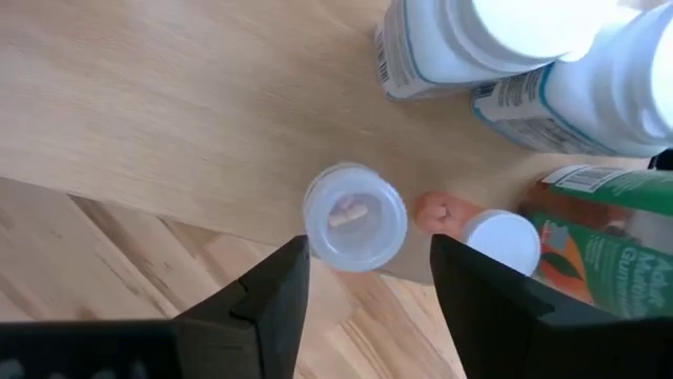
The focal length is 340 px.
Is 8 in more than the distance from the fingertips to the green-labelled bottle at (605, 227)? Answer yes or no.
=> Yes.
